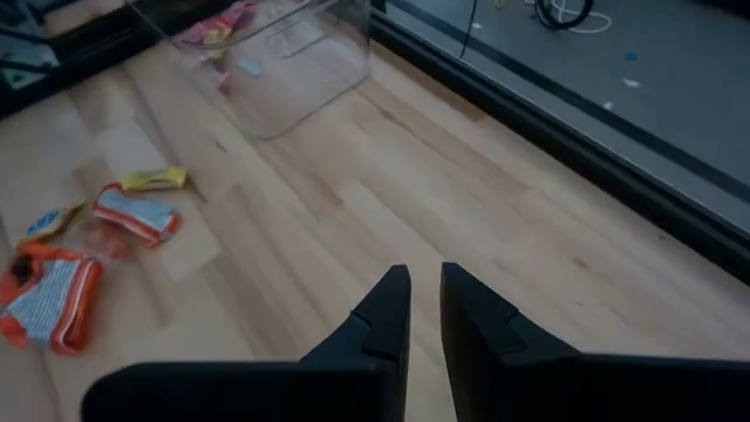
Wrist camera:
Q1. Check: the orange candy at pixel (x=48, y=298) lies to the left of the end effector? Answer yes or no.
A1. yes

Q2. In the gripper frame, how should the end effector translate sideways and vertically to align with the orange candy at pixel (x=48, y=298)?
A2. left: 23.7 cm and down: 9.0 cm

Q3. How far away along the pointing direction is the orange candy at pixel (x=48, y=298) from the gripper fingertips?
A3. approximately 12.5 cm

